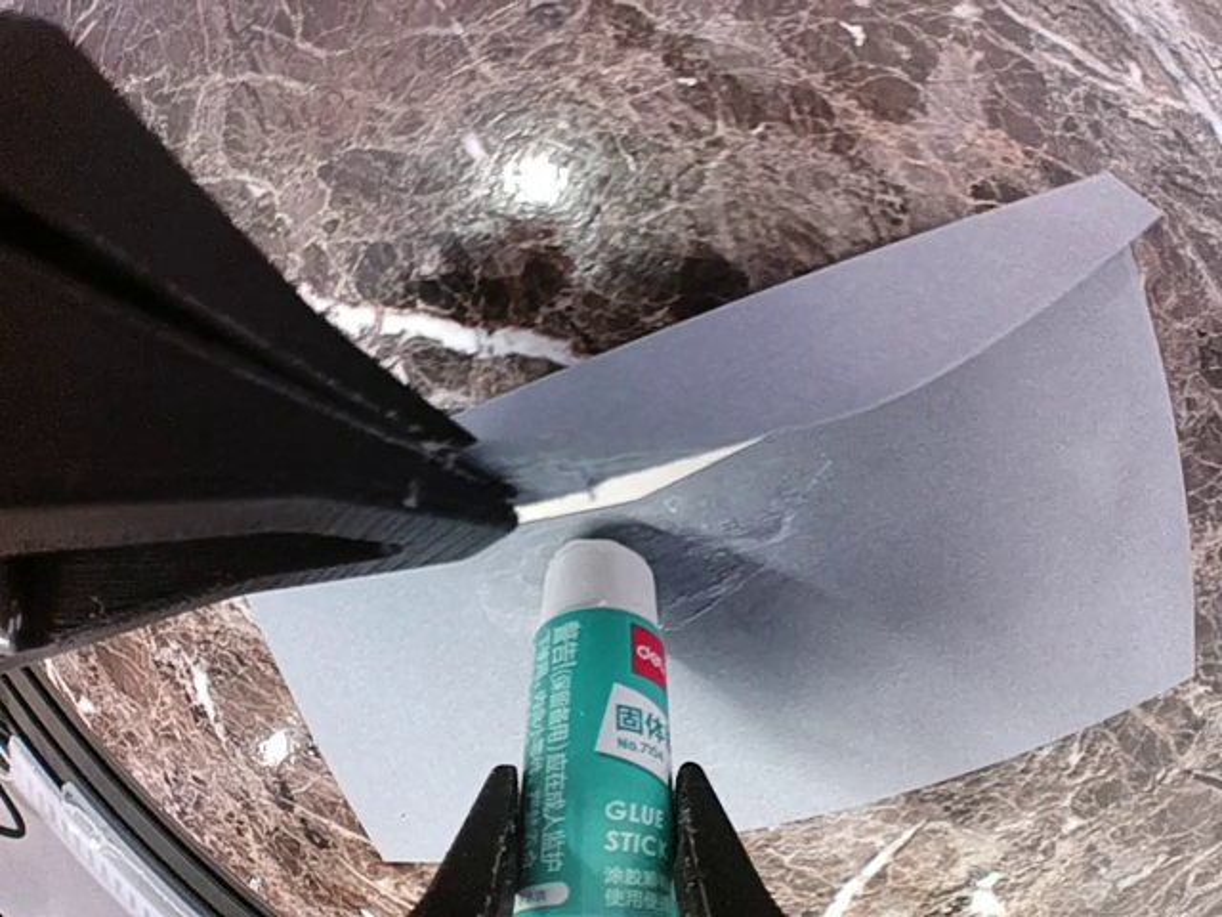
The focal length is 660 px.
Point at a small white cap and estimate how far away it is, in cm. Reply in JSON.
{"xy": [592, 574], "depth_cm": 11.3}
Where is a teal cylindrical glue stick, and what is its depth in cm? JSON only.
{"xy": [596, 788], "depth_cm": 8.0}
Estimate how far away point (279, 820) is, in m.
0.173
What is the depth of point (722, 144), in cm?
11.3
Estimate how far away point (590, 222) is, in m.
0.122
